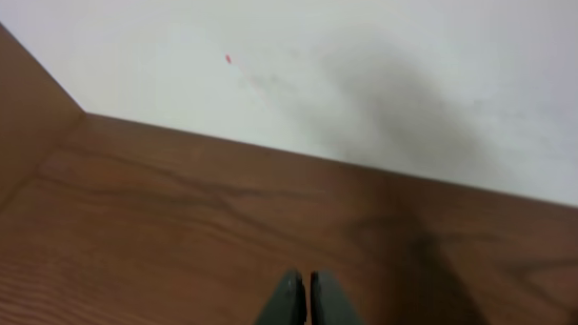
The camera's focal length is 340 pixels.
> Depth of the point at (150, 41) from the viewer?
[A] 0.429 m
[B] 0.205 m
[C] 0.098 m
A
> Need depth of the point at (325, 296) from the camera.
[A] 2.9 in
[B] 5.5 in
A
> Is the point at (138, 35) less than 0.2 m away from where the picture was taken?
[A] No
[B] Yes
A
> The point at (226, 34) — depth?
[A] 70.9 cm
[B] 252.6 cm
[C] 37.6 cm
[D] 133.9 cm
C
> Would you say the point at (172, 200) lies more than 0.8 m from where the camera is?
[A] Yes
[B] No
B
